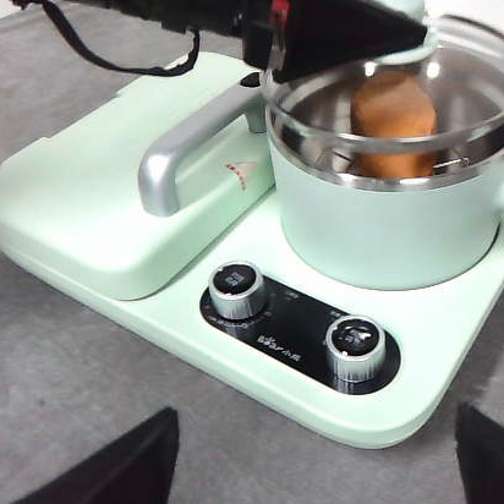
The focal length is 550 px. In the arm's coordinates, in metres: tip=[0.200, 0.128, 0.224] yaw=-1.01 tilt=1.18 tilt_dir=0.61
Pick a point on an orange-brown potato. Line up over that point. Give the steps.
Orange-brown potato: pixel (394, 116)
Going straight down, the gripper lands: below the picture
Gap right in the picture ~ 0.041 m
Gap up in the picture ~ 0.247 m
Picture right, in the arm's axes = (cos(yaw), sin(yaw)) = (cos(-1.01), sin(-1.01)) = (0.532, -0.847)
Picture up, in the arm's axes = (-sin(yaw), cos(yaw)) = (0.847, 0.532)
Move = gap right * picture right + gap up * picture up = 0.041 * (0.532, -0.847) + 0.247 * (0.847, 0.532) = (0.231, 0.097) m
New position = tip + move = (0.200, 0.128) + (0.231, 0.097) = (0.431, 0.225) m
Length of the move = sqrt(0.231**2 + 0.097**2) = 0.251 m
Already lined up (within 0.02 m)? 0.251 >= 0.02, so no
